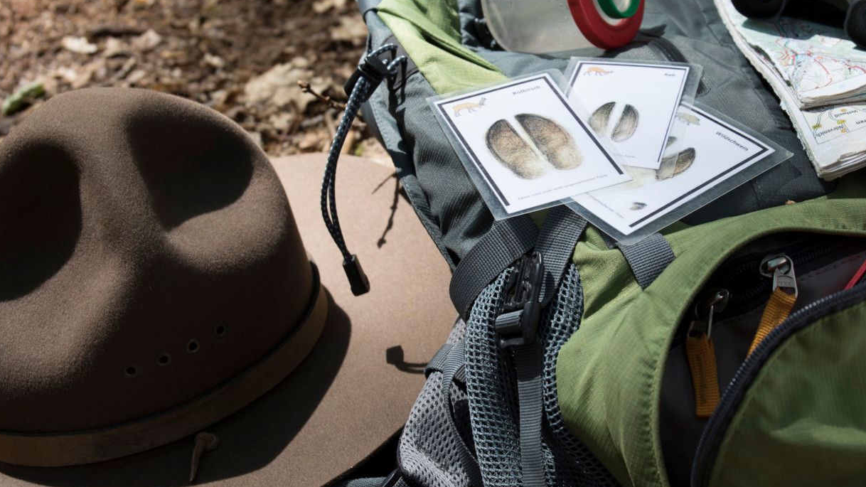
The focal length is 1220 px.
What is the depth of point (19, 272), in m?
0.663
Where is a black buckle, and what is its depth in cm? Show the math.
Pixel: (521, 304)
Edges: (510, 347), (533, 252)
Apparent span = √((533 - 510)² + (347 - 252)²) = 98 px
True span ≈ 5.0 cm
Depth = focal length × true span / apparent span = 1220 × 5.0 / 98 = 62.2 cm
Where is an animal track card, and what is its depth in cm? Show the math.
Pixel: (680, 176)
Edges: (593, 222), (757, 135)
Apparent span = √((757 - 593)² + (222 - 135)²) = 186 px
True span ≈ 10.6 cm
Depth = focal length × true span / apparent span = 1220 × 10.6 / 186 = 69.5 cm
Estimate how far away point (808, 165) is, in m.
0.717
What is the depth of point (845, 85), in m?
0.734
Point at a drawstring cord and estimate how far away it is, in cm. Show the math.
Pixel: (336, 147)
Edges: (350, 289), (370, 52)
Apparent span = √((370 - 350)² + (289 - 52)²) = 238 px
True span ≈ 14.9 cm
Depth = focal length × true span / apparent span = 1220 × 14.9 / 238 = 76.4 cm
